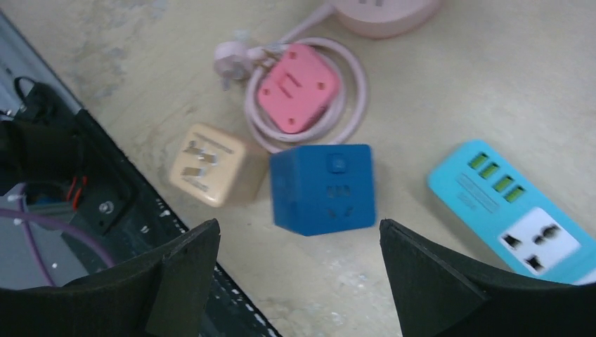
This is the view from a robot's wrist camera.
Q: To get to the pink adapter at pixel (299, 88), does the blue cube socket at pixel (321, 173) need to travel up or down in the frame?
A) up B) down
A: A) up
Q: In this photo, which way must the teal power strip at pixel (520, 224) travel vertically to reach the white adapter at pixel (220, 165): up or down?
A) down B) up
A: B) up
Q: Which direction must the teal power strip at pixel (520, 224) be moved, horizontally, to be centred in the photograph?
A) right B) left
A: B) left
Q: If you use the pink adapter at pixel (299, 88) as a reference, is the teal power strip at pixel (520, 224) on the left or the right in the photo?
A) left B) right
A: B) right
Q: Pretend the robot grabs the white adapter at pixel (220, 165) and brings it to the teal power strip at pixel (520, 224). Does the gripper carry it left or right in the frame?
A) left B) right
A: B) right
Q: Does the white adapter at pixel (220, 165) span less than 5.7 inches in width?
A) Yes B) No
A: A) Yes
